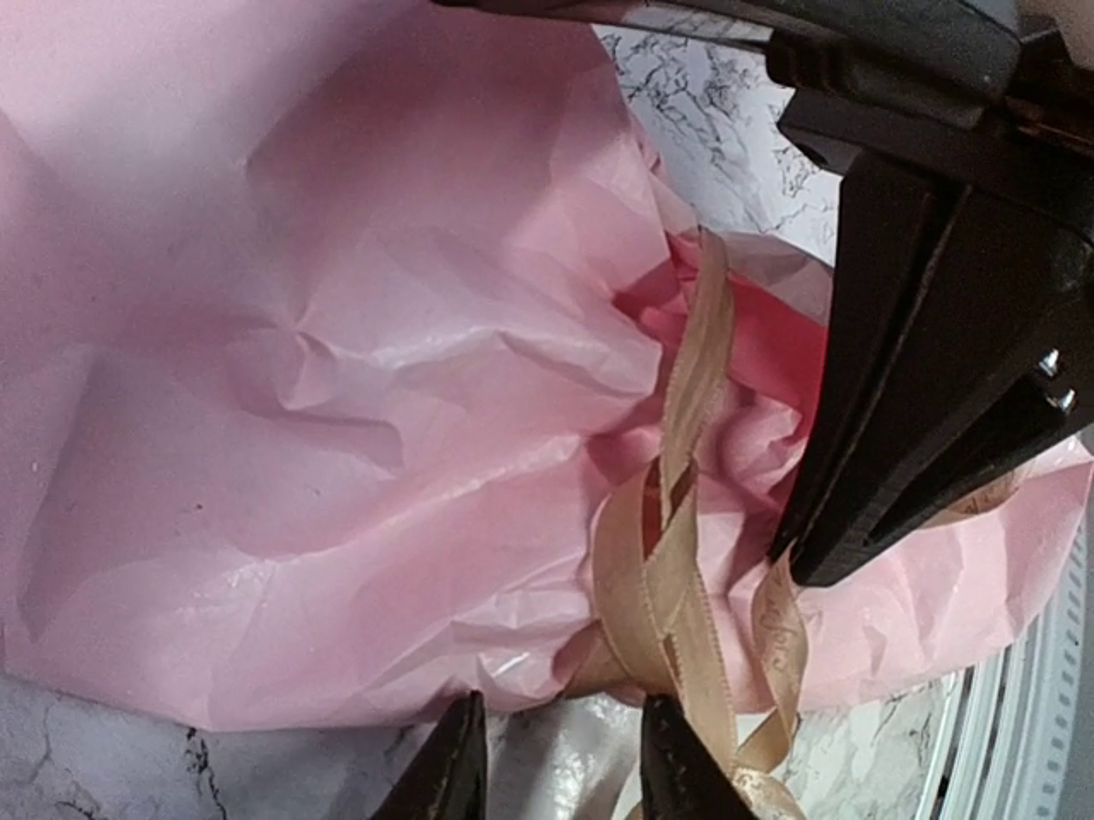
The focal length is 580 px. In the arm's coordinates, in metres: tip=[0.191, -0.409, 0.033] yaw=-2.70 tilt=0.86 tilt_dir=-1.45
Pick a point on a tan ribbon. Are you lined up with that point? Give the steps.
Tan ribbon: pixel (658, 639)
Spot straight below the gripper: (527, 708)
Gap right in the image ~ 0.011 m
Gap up in the image ~ 0.015 m
Image right, in the arm's axes = (cos(yaw), sin(yaw)) = (cos(-2.70), sin(-2.70)) = (-0.904, -0.427)
Image up, in the arm's axes = (-sin(yaw), cos(yaw)) = (0.427, -0.904)
Move = gap right * image right + gap up * image up = 0.011 * (-0.904, -0.427) + 0.015 * (0.427, -0.904) = (-0.004, -0.018) m
New position = tip + move = (0.191, -0.409) + (-0.004, -0.018) = (0.187, -0.427) m
Distance to move = sqrt((-0.004)**2 + (-0.018)**2) = 0.018 m
Lined up (within 0.02 m)? 0.018 < 0.02, so yes
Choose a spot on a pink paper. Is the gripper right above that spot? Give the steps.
Pink paper: pixel (344, 272)
Spot straight below the gripper: (527, 708)
Gap right in the image ~ -0.042 m
Gap up in the image ~ 0.061 m
Image right, in the arm's axes = (cos(yaw), sin(yaw)) = (cos(-2.70), sin(-2.70)) = (-0.904, -0.427)
Image up, in the arm's axes = (-sin(yaw), cos(yaw)) = (0.427, -0.904)
Move = gap right * image right + gap up * image up = -0.042 * (-0.904, -0.427) + 0.061 * (0.427, -0.904) = (0.064, -0.037) m
New position = tip + move = (0.191, -0.409) + (0.064, -0.037) = (0.255, -0.446) m
Distance to move = sqrt(0.064**2 + (-0.037)**2) = 0.074 m
Lined up (within 0.02 m)? 0.074 >= 0.02, so no
